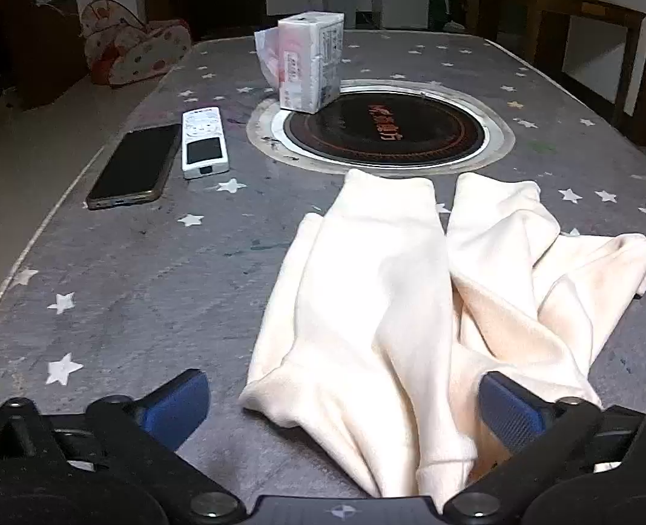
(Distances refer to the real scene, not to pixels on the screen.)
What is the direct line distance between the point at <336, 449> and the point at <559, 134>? about 0.492 m
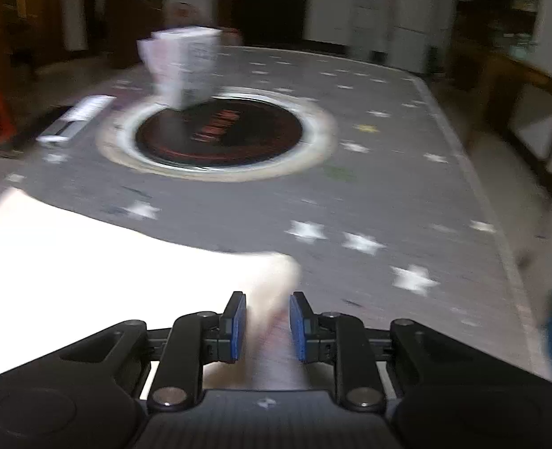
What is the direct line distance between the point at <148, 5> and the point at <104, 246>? about 4.086 m
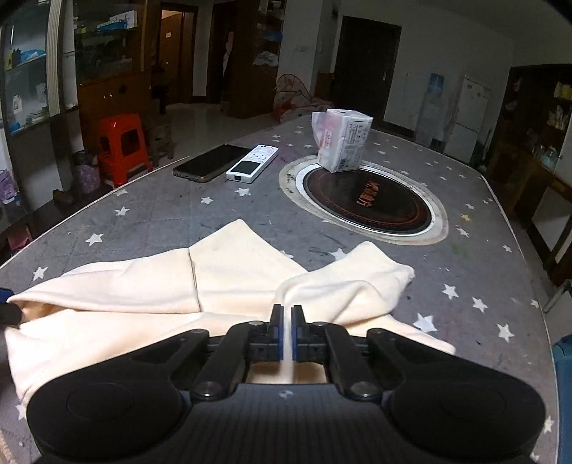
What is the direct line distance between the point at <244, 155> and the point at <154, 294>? about 0.358 m
